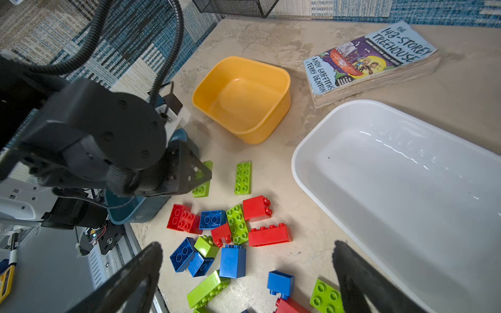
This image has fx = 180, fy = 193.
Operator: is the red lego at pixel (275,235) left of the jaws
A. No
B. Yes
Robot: A.
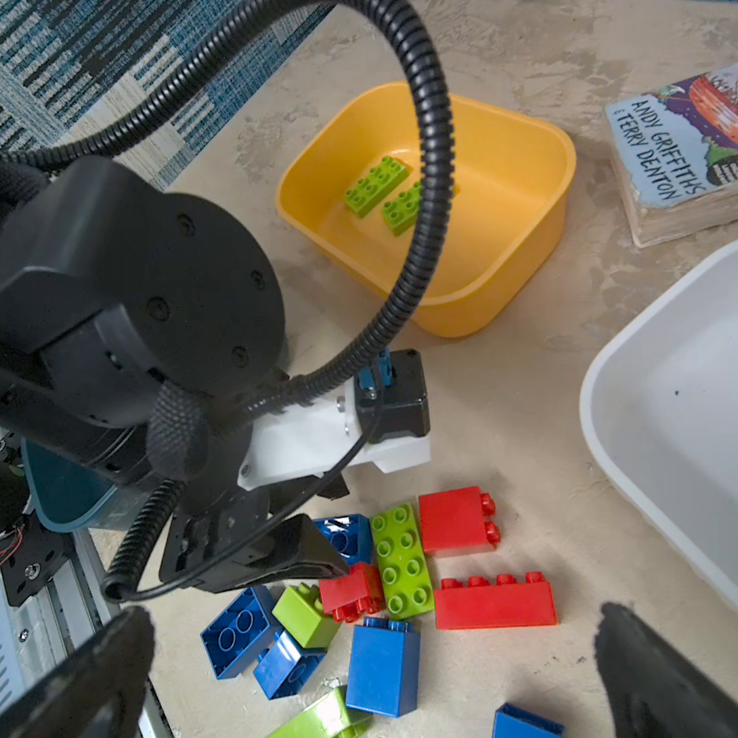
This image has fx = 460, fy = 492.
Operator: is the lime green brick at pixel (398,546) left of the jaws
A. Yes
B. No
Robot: B.
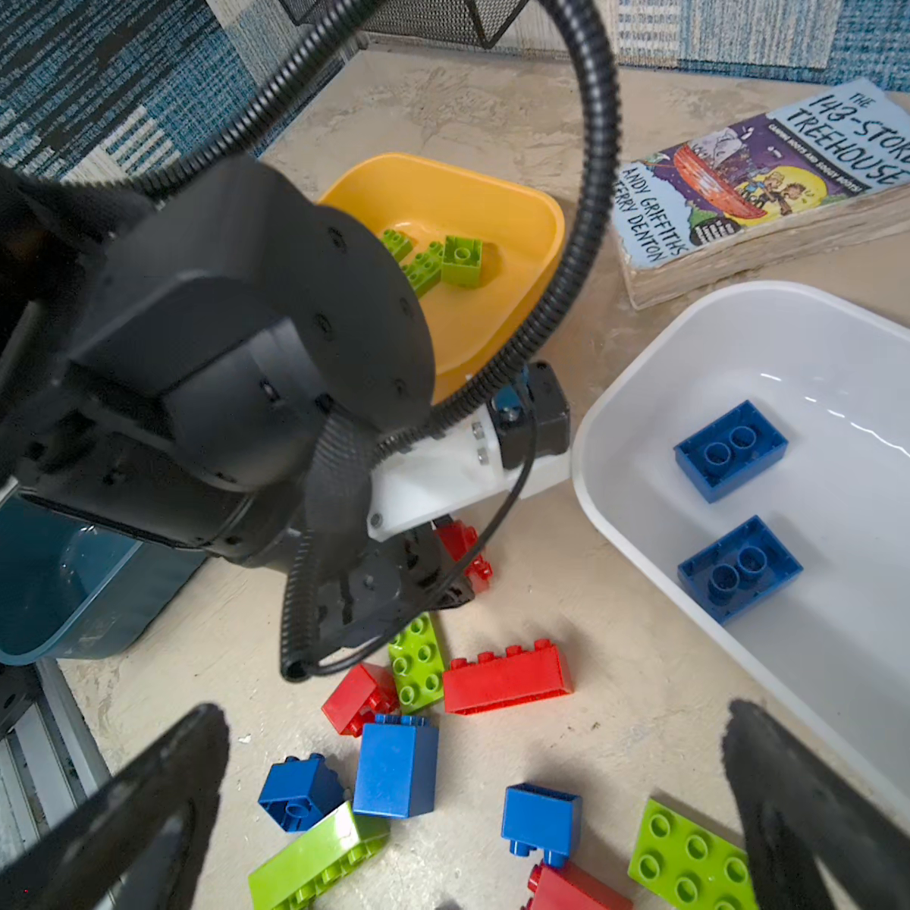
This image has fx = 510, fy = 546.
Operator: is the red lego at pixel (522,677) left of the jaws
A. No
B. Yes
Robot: A.
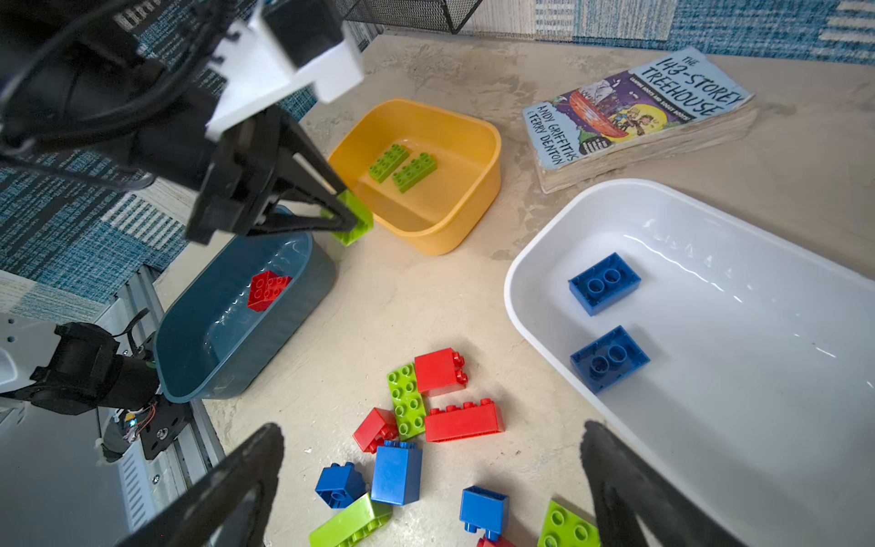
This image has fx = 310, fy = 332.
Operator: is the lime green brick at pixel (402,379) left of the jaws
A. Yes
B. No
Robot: A.
